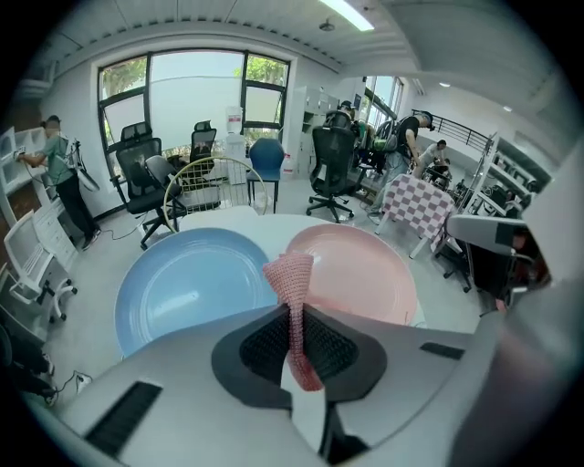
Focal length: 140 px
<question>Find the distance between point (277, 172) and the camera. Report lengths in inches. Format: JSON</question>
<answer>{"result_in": 61.6}</answer>
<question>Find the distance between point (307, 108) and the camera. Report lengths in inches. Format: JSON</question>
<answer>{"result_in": 77.5}</answer>
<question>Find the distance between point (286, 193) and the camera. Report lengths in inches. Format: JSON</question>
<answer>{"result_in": 83.8}</answer>
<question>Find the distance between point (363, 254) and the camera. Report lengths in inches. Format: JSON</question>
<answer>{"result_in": 11.4}</answer>
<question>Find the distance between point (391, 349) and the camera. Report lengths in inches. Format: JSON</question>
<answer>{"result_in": 2.0}</answer>
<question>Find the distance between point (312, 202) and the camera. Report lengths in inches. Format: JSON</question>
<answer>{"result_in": 77.9}</answer>
